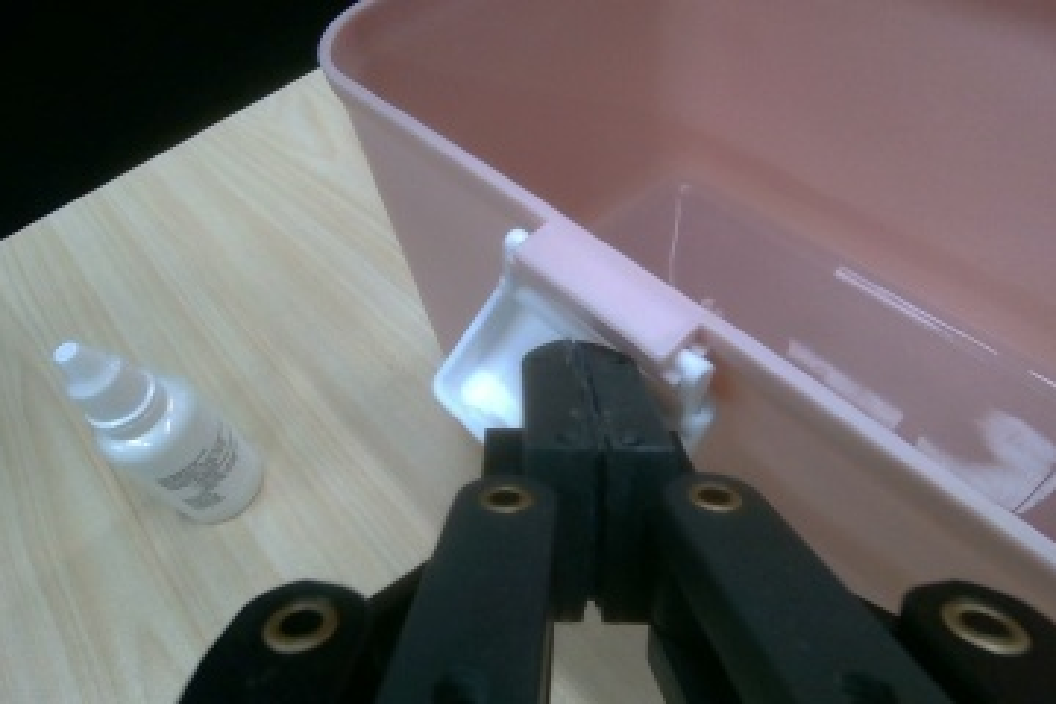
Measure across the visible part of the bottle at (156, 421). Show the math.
Actual size ≈ 3.1 cm
Endpoints: (115, 467), (188, 387)
Size in the image = √((188 − 115)² + (467 − 387)²) = 108 px
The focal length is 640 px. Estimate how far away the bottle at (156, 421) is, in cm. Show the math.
Distance = focal length × actual size ÷ size in the image = 640 × 3.1 ÷ 108 = 18.4 cm
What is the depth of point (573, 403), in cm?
8.3
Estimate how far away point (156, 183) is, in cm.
33.7
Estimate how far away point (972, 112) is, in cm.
20.3
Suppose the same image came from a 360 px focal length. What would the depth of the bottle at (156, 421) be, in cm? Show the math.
Distance = focal length × actual size ÷ size in the image = 360 × 3.1 ÷ 108 = 10.3 cm
